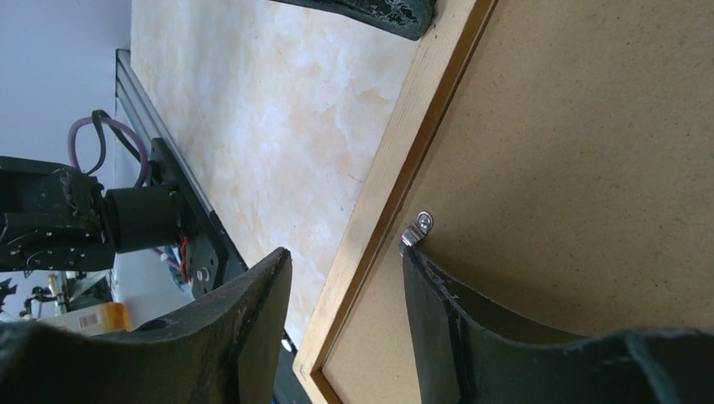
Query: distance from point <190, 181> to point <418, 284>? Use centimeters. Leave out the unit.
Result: 31.4
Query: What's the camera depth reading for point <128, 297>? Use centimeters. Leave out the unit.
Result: 67.9
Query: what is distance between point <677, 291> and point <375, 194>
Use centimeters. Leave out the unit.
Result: 9.8
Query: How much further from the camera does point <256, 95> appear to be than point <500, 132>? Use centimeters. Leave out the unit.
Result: 13.2
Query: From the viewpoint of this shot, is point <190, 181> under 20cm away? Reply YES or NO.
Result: NO
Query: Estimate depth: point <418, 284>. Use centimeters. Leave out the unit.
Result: 11.8
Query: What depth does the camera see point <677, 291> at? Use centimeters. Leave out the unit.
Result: 8.9
